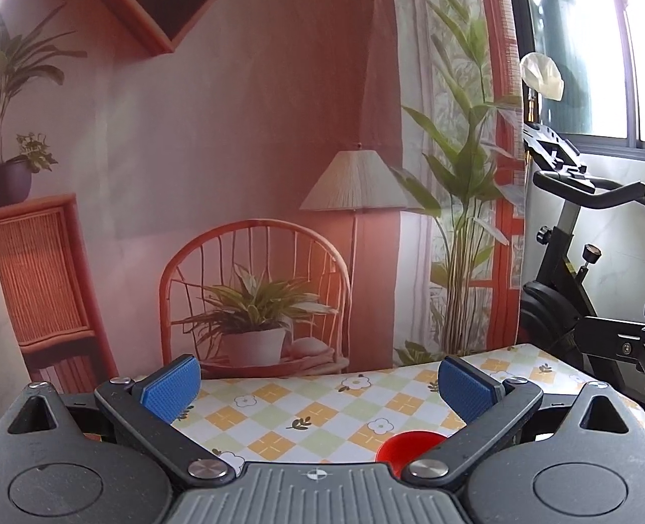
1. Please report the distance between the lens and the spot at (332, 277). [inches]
Maybe 32.5 inches.
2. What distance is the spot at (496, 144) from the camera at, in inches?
Around 33.7 inches.
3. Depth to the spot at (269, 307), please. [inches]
I'd say 31.9 inches.
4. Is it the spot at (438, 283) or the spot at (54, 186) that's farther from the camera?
Looks like the spot at (438, 283).
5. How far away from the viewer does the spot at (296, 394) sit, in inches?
It's 27.7 inches away.
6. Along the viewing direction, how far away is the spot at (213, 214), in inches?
Somewhere near 27.4 inches.
